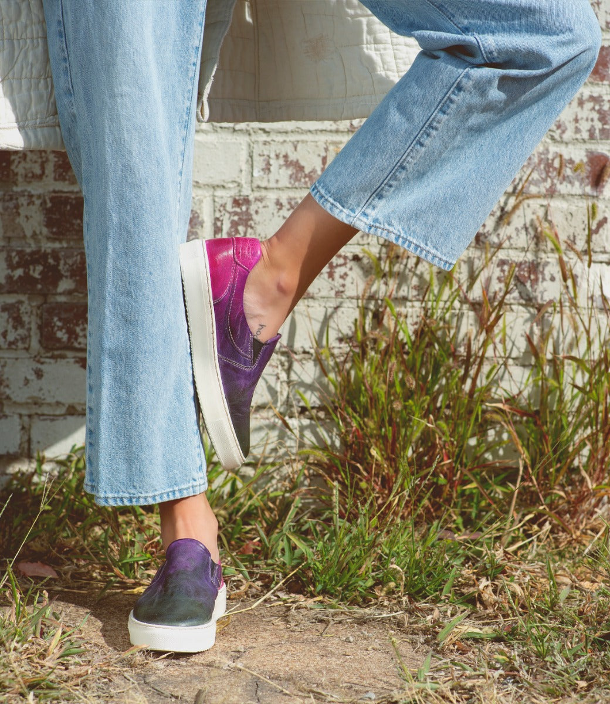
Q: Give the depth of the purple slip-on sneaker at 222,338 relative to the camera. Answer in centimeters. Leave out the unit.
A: 114.8
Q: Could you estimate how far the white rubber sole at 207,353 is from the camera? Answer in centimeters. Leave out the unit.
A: 114.3
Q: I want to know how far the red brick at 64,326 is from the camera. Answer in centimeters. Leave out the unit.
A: 156.6
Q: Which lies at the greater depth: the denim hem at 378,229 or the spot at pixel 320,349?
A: spot at pixel 320,349
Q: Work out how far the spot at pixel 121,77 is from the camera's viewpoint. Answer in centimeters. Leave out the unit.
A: 105.7
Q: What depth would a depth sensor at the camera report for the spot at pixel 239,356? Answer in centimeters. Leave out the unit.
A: 115.6
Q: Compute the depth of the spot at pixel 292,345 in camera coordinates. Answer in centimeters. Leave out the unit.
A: 158.1
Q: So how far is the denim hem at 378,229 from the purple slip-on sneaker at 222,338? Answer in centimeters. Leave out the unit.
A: 21.0
